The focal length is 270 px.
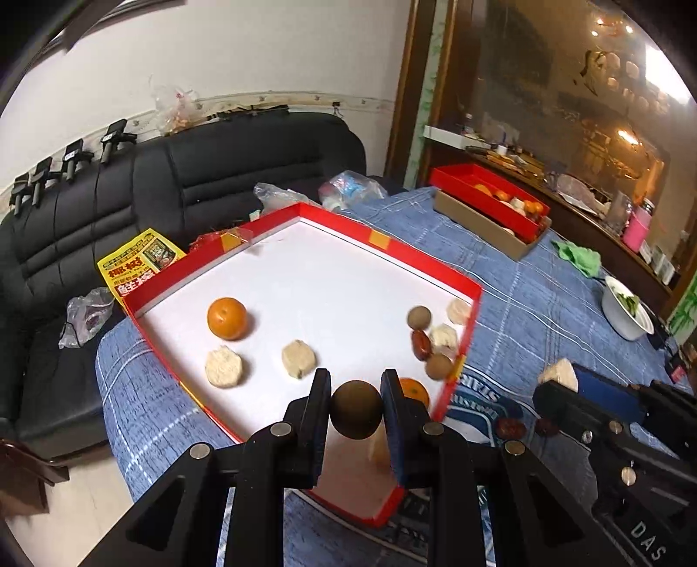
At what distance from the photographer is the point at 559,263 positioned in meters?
0.436

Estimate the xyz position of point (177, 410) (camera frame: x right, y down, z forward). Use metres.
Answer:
(-0.123, 0.072, 0.153)

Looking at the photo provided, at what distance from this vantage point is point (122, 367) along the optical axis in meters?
0.159

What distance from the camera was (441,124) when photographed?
969mm

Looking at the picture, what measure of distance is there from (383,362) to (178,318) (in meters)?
0.186

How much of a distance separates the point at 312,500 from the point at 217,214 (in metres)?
1.010

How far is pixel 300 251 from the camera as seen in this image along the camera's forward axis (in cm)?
30.6

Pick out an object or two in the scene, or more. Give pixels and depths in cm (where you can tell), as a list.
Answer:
- black sofa [174, 182]: 74.9 cm
- white bowl [624, 316]
- round brown fruit [356, 410]: 10.5 cm
- red-walled white tray [304, 210]: 35.0 cm
- red date [422, 344]: 22.0 cm

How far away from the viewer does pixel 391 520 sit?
13.2cm

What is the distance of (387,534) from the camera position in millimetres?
123

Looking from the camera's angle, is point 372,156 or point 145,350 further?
point 372,156

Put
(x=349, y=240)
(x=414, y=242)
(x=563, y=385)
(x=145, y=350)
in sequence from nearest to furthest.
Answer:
(x=563, y=385)
(x=145, y=350)
(x=349, y=240)
(x=414, y=242)

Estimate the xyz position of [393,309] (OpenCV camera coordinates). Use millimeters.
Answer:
(43, 0, 264)

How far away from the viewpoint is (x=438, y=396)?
0.198m

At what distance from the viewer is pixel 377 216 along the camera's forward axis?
1.361 feet

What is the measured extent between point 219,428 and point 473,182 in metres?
0.702

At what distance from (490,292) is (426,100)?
4.339 feet

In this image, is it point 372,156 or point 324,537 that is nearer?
point 324,537
